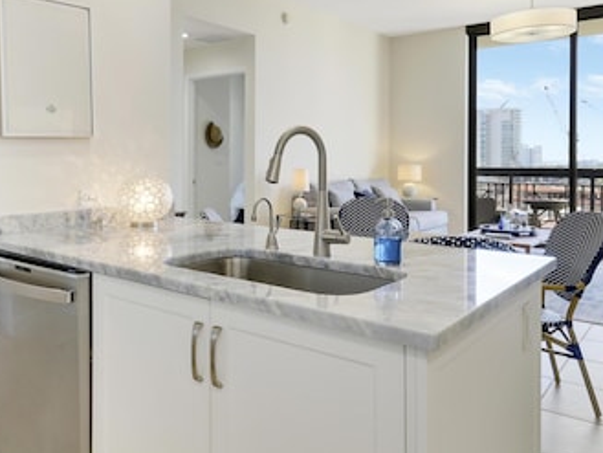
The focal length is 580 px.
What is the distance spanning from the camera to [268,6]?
5793 mm

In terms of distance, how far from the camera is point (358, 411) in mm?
1223

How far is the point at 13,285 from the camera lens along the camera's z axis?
1.85 meters

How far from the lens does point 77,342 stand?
171cm

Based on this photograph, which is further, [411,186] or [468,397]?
[411,186]

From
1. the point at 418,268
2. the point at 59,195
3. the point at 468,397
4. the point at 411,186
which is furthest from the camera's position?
the point at 411,186

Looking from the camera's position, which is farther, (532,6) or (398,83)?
(398,83)

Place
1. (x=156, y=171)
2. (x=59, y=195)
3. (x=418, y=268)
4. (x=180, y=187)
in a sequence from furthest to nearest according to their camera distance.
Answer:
(x=180, y=187) → (x=156, y=171) → (x=59, y=195) → (x=418, y=268)

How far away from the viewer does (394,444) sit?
118 centimetres

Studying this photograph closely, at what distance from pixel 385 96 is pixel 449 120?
36.6 inches

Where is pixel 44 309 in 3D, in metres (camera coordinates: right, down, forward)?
(-0.82, 0.26, 1.77)

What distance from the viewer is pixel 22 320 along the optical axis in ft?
6.10

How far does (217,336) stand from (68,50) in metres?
1.52

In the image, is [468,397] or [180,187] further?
[180,187]

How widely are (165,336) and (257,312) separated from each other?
34 centimetres

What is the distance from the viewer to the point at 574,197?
24.5ft

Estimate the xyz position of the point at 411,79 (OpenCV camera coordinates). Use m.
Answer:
(1.49, -2.05, 8.08)

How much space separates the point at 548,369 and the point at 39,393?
115 inches

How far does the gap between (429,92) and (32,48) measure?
657cm

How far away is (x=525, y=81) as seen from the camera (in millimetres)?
7678

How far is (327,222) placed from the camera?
192cm

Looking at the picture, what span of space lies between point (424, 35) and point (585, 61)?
6.34ft

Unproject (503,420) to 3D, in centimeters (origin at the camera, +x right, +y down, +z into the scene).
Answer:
(49, 48, 159)
